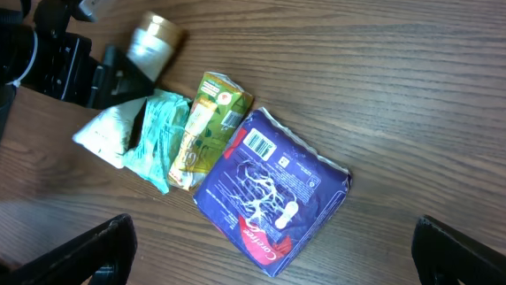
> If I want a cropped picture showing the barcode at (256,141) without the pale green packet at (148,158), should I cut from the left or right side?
Left.
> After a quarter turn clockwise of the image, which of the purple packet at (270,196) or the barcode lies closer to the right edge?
The barcode.
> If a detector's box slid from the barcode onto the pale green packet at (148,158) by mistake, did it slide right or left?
Left.
